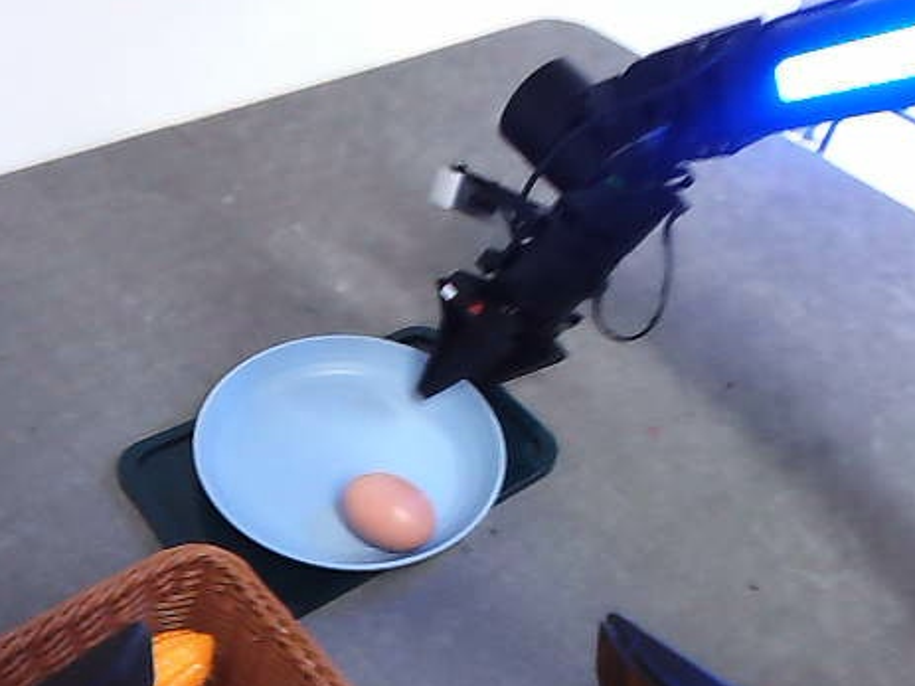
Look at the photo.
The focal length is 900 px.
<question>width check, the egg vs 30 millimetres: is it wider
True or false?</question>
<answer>True</answer>
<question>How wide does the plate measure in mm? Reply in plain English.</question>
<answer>Close to 206 millimetres.</answer>
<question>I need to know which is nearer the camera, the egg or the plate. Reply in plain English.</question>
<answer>Closer: the egg</answer>
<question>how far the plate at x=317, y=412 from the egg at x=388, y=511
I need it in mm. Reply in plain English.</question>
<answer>Estimated: 123 millimetres.</answer>
